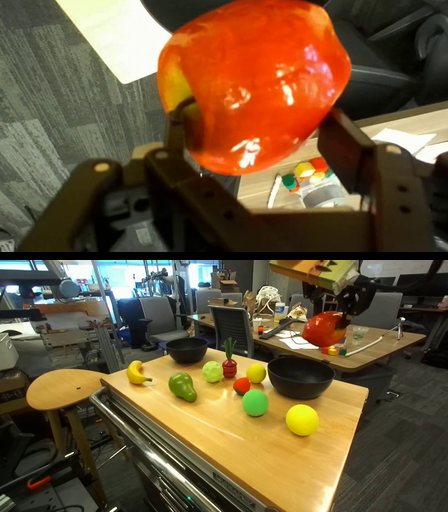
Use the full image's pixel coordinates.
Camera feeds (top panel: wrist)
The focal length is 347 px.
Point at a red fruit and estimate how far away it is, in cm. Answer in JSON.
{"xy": [258, 83], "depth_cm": 12.6}
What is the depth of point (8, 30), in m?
1.155
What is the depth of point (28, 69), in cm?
128.1
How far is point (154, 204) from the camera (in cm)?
11.2
